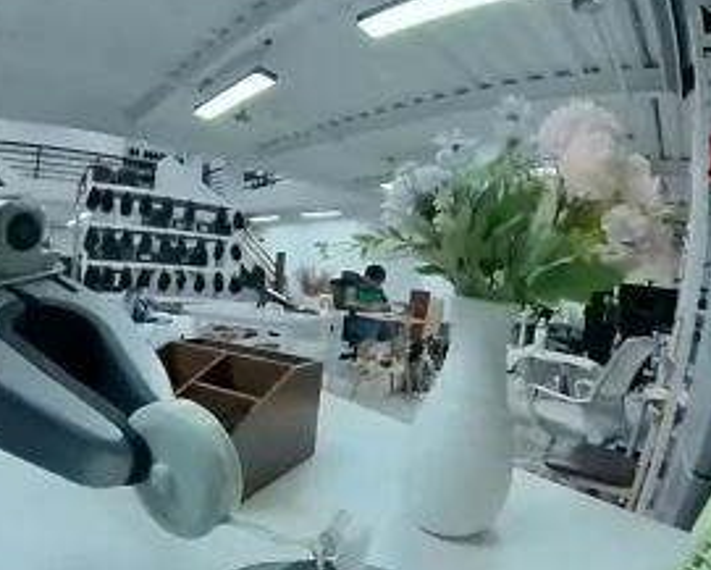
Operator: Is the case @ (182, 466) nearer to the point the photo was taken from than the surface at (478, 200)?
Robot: yes
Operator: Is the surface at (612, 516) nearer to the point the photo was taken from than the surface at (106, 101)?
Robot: yes
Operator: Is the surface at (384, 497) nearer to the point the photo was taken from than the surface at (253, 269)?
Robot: yes
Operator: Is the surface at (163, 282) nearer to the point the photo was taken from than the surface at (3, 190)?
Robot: no
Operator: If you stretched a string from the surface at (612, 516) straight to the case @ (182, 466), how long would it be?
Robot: 440 mm
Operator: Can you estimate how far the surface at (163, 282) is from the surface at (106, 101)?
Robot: 2261 mm
